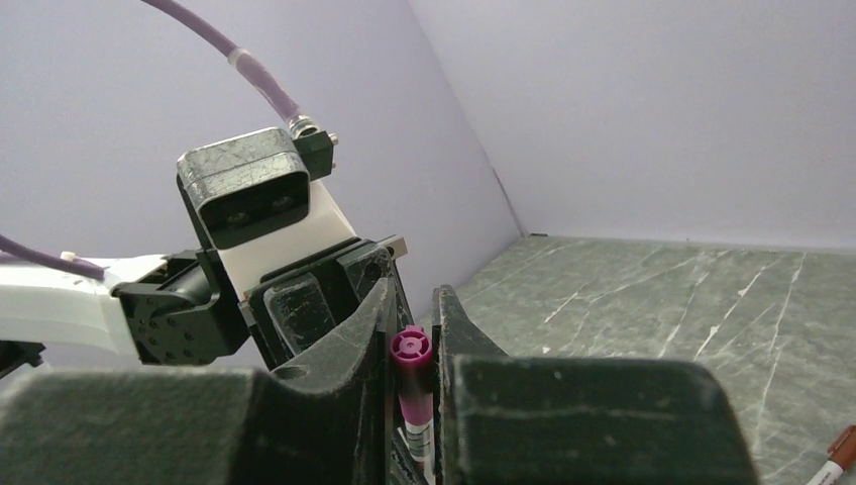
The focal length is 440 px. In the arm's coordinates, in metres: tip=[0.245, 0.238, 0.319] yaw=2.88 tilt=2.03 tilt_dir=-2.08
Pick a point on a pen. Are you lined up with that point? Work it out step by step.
Pen: pixel (411, 349)
Where the gripper would land if it went straight down: below the image
Error right in the image: about 0.002 m
Error up in the image: about -0.038 m (as if seen from straight overhead; perspective puts the point's pixel above the landing spot)
Image right, in the arm's axes = (cos(yaw), sin(yaw)) = (cos(2.88), sin(2.88)) = (-0.966, 0.259)
Image up, in the arm's axes = (-sin(yaw), cos(yaw)) = (-0.259, -0.966)
Move = error right * image right + error up * image up = 0.002 * (-0.966, 0.259) + (-0.038) * (-0.259, -0.966) = (0.008, 0.037) m
Target = tip + move = (0.245, 0.238) + (0.008, 0.037) = (0.253, 0.275) m
Distance to move = sqrt(0.008^2 + 0.037^2) = 0.038 m
Lined up (within 0.02 m)? 0.038 >= 0.02, so no
